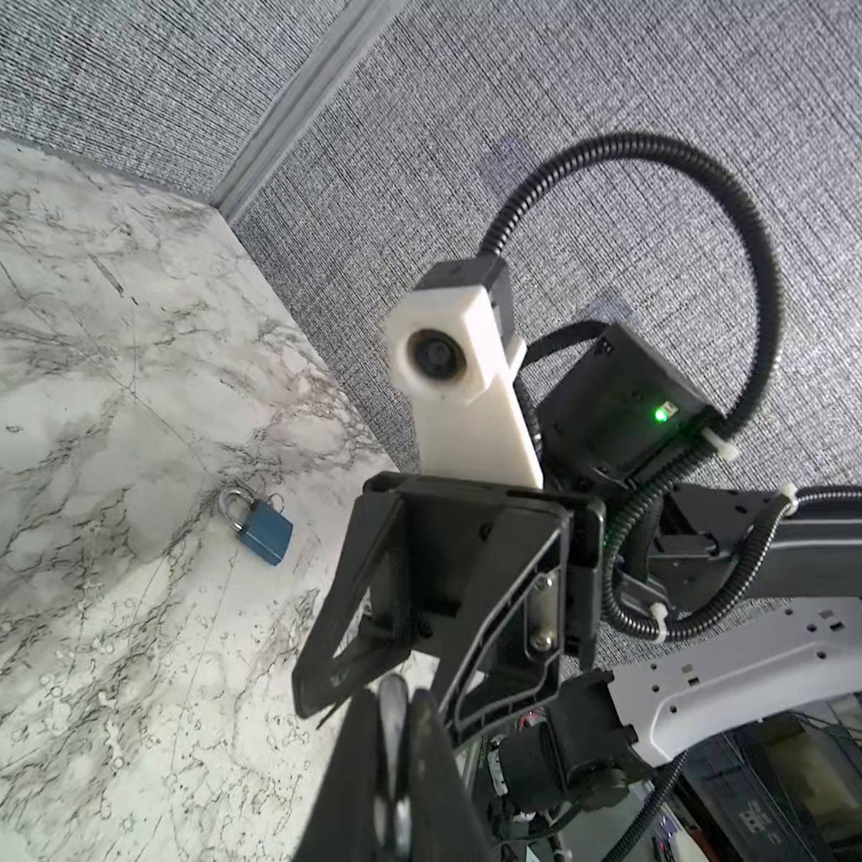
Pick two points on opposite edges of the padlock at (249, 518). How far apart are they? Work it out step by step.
Actual size: about 7.0 cm
Endpoints: (218, 495), (287, 546)
Size in pixels = sqrt((287 - 218)^2 + (546 - 495)^2) = 86 px
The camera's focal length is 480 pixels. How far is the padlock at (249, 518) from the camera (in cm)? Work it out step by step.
Distance = focal length * actual size / size in pixels = 480 * 7.0 / 86 = 39.1 cm
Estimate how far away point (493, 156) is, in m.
0.651
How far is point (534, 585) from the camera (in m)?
0.162
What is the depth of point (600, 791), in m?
0.395
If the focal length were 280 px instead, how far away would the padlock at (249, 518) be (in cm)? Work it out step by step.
Distance = focal length * actual size / size in pixels = 280 * 7.0 / 86 = 22.8 cm
